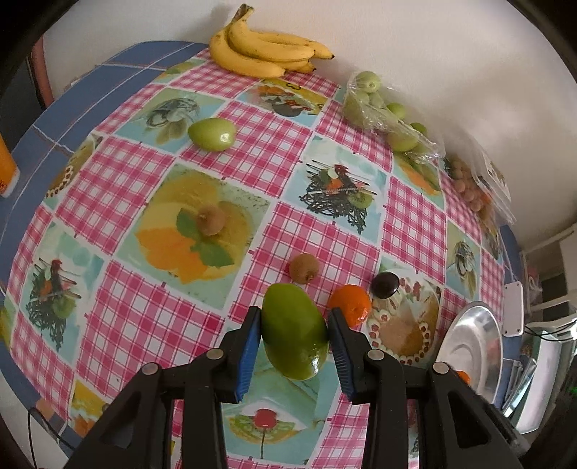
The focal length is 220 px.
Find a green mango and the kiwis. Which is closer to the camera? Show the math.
Green mango: at (294, 331), depth: about 10.3 cm
Kiwis: at (304, 267), depth: about 17.9 cm
Depths: 10.3 < 17.9
Closer to the camera: green mango
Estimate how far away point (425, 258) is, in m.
0.254
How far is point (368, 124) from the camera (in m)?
0.271
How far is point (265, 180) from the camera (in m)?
0.221
